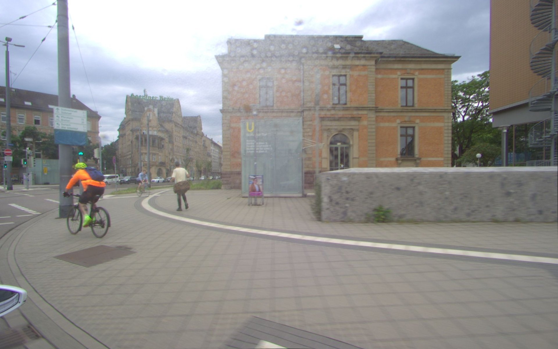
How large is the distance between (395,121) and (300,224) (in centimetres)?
2060

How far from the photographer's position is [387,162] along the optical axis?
2489cm

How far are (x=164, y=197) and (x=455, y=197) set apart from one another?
15.2 metres

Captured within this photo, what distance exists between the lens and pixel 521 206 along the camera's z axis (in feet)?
24.0

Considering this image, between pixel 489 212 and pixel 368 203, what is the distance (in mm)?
3050

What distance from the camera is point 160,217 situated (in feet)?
30.5

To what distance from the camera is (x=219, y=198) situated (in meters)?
15.6

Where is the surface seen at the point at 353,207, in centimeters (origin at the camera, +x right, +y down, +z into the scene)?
(202, 73, 781)

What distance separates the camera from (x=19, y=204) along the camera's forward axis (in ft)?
46.1

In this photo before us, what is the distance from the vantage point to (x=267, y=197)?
51.2ft

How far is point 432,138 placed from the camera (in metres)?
24.9

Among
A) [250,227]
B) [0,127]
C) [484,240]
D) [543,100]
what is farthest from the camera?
[0,127]

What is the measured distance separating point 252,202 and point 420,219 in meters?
7.35

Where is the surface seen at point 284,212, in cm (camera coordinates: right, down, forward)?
(17, 109, 989)

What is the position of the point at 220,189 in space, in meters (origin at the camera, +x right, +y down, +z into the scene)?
(-4.98, 0.82, 24.15)

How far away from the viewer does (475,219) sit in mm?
7435

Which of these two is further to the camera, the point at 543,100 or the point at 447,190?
the point at 543,100

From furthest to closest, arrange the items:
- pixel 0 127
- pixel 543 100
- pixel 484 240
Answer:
1. pixel 0 127
2. pixel 543 100
3. pixel 484 240

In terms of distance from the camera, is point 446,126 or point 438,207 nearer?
point 438,207

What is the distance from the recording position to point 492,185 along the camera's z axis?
737cm

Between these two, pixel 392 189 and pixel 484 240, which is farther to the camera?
pixel 392 189

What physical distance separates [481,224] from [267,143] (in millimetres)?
10695

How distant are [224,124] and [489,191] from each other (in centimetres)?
2048
